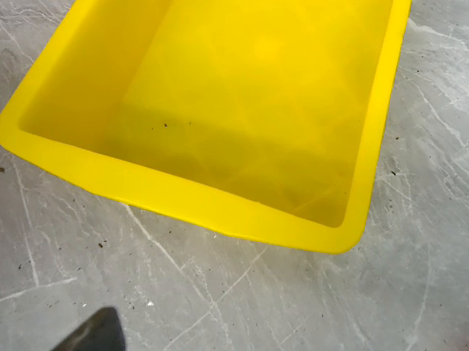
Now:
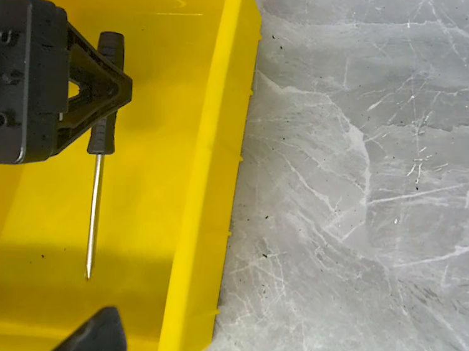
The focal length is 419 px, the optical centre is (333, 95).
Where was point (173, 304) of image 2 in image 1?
[363, 166]
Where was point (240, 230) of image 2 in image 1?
hidden
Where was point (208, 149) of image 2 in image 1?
[399, 36]
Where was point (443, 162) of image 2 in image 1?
out of view
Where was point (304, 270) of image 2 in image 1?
[432, 194]
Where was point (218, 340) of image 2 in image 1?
hidden
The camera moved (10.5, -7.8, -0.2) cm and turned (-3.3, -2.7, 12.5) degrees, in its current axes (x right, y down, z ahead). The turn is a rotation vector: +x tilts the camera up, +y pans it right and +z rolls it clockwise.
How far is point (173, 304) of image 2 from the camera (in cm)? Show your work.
In image 1: (363, 166)
Lens distortion: small, but non-square pixels can throw off triangulation
Depth by eye ≈ 20.0 cm
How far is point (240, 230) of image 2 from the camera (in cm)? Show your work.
In image 1: hidden, so can't triangulate
Depth by eye ≈ 28.3 cm
